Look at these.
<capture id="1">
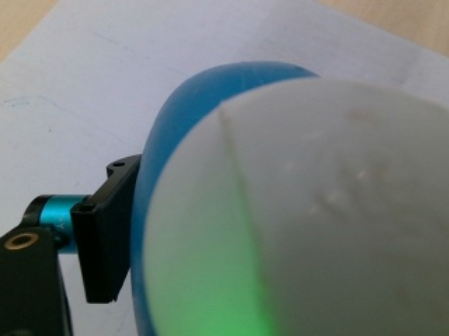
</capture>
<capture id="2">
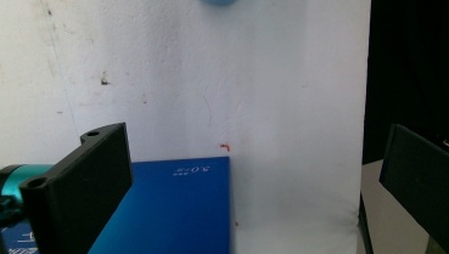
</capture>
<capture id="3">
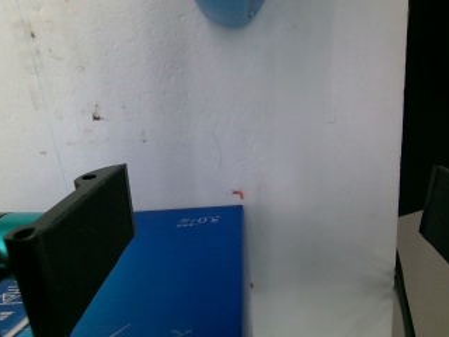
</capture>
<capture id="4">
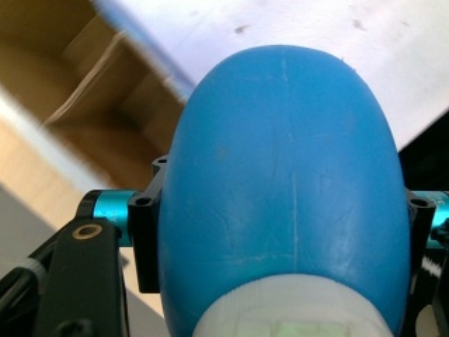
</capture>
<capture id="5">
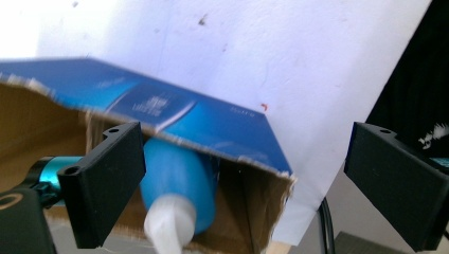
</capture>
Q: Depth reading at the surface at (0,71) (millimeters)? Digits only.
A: 159
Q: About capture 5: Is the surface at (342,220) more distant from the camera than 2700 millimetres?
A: Nope.
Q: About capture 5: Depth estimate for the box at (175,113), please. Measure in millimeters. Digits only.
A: 201
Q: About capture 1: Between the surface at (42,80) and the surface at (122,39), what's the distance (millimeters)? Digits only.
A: 73
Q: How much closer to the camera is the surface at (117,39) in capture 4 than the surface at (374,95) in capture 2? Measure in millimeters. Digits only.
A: 113
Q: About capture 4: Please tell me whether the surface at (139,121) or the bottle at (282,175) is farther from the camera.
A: surface at (139,121)
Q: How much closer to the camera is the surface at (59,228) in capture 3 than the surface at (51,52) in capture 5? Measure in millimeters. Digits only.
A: 229
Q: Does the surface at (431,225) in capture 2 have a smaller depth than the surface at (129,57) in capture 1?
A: Yep.
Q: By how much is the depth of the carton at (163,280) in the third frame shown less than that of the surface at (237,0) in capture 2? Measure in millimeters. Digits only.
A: 63
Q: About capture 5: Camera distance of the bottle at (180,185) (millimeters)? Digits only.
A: 159
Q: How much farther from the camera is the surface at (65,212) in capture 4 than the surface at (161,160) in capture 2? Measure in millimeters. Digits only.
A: 178
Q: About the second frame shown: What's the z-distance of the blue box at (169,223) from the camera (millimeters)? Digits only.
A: 177
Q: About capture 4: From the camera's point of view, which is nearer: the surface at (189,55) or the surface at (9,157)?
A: surface at (189,55)
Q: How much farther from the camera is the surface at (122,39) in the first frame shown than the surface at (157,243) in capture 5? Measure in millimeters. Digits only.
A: 118
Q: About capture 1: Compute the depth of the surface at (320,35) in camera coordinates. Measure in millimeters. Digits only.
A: 257
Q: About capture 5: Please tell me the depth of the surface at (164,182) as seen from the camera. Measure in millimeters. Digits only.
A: 159
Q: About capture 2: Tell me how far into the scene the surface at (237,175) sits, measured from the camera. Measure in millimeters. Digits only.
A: 288
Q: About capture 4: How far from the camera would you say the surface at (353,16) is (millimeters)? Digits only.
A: 361
